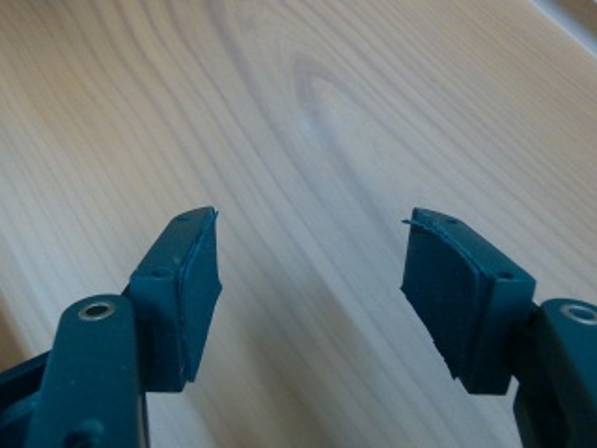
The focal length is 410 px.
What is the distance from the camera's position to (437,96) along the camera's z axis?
0.551ft

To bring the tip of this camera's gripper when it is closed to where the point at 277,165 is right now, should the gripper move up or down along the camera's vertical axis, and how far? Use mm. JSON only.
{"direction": "up", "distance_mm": 28}

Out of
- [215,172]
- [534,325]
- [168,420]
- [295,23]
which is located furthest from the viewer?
[295,23]

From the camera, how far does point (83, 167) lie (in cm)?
14.2

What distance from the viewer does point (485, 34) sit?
7.19 inches

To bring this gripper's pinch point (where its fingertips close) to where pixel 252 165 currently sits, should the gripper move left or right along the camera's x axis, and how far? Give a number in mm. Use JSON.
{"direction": "left", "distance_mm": 20}

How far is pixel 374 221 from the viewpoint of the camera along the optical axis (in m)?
0.146

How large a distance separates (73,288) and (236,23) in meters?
0.123

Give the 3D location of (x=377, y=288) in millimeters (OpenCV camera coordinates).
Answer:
(27, 22, 139)

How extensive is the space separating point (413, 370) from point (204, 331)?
0.247ft

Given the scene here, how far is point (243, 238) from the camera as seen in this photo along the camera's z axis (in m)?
0.140

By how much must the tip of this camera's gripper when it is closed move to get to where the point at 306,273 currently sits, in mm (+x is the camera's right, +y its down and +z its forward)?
(0, 10, 25)

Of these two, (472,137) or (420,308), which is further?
(472,137)

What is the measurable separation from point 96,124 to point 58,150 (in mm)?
16

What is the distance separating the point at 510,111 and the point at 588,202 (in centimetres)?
4.6

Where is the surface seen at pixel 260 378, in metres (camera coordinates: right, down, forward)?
(-0.012, 0.048, 0.126)

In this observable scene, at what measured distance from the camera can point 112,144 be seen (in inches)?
5.76

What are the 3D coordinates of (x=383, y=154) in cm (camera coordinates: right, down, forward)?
(3.2, -2.7, 15.6)

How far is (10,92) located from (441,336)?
0.561 ft

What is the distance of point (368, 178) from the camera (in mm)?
152

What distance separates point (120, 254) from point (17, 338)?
39mm

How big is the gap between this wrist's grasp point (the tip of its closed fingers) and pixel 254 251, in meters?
0.032

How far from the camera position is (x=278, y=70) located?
164mm

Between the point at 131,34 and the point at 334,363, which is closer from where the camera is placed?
the point at 334,363

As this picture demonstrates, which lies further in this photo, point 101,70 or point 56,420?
point 101,70

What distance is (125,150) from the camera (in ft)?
0.479

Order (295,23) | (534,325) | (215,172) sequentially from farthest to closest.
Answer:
(295,23), (215,172), (534,325)
